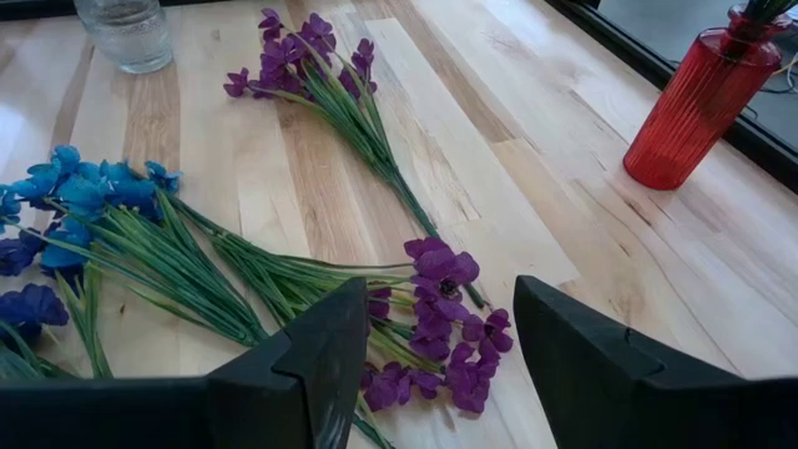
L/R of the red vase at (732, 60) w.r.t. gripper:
Right.
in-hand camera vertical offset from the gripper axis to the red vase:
Up 67 mm.
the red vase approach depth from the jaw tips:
188 mm.
